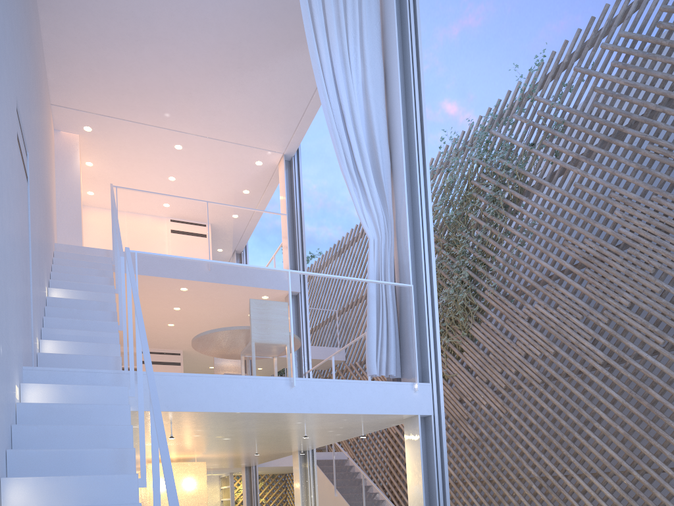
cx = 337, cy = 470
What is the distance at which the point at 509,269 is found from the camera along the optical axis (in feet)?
15.0

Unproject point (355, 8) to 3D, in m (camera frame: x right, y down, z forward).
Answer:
(0.10, -2.46, 2.88)

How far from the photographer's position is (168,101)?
3.89 meters

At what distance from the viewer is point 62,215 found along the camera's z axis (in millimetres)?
4105

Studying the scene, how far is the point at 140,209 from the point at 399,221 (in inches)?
139

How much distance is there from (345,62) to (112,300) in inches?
72.3

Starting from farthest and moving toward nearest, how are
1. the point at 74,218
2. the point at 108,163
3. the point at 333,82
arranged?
1. the point at 108,163
2. the point at 74,218
3. the point at 333,82

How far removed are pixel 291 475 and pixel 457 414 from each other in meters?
3.76

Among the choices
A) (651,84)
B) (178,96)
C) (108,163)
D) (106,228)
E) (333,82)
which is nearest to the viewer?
(333,82)

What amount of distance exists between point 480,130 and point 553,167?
1.03 meters

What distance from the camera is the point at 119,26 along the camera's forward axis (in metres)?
3.26

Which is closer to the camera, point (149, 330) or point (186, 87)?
point (186, 87)

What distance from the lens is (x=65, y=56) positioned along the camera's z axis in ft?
11.4

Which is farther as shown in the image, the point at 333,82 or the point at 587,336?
the point at 587,336

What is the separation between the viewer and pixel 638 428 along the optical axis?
11.7 ft

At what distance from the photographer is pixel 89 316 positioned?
3.03 m

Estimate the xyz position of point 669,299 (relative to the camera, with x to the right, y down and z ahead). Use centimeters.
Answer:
(283, -146, 461)

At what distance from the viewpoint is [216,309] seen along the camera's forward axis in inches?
190

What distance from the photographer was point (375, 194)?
9.31ft

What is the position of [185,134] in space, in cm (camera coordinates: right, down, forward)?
(-119, -264, 425)

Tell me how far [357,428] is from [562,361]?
1.98 metres

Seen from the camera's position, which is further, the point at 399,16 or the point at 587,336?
the point at 587,336

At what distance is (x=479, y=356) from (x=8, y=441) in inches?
157
